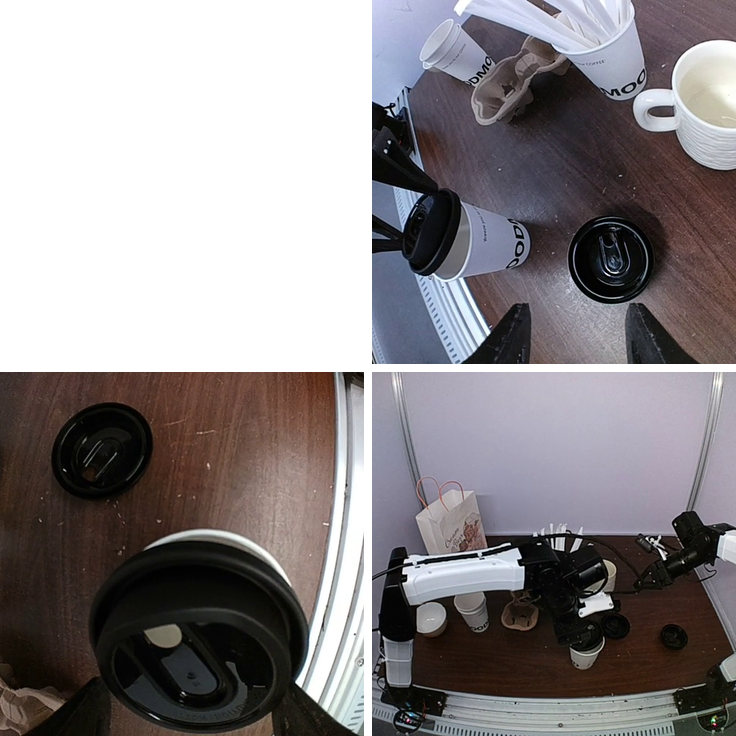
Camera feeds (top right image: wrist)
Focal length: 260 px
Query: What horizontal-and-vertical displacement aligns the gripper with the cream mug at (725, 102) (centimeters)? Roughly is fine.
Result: right by 16 centimeters / up by 7 centimeters
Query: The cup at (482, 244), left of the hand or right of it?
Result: left
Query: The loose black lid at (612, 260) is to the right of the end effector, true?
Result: yes
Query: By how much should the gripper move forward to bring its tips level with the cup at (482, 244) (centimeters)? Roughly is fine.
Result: 12 centimeters
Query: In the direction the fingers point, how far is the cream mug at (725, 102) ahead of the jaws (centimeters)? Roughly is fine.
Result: 19 centimeters
